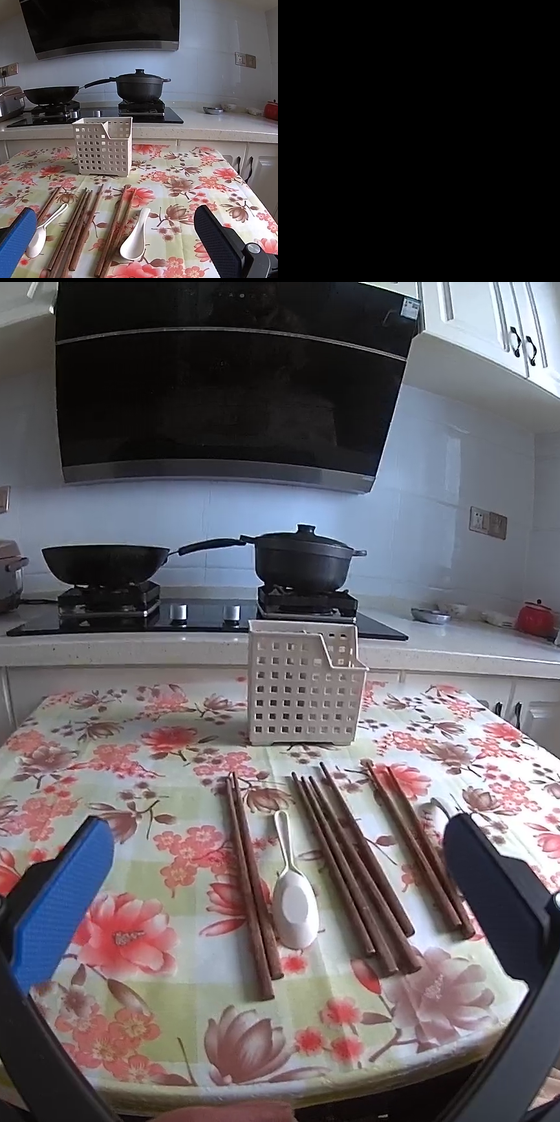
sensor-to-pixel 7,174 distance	49.6 cm.
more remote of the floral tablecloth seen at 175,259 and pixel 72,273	The floral tablecloth seen at 175,259.
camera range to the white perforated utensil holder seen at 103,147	48.1 cm.
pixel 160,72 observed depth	116.5 cm.
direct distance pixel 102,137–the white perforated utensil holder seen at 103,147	2.5 cm.
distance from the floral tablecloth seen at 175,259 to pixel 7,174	54.9 cm.
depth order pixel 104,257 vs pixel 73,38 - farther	Pixel 73,38.
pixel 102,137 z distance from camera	47.4 cm.
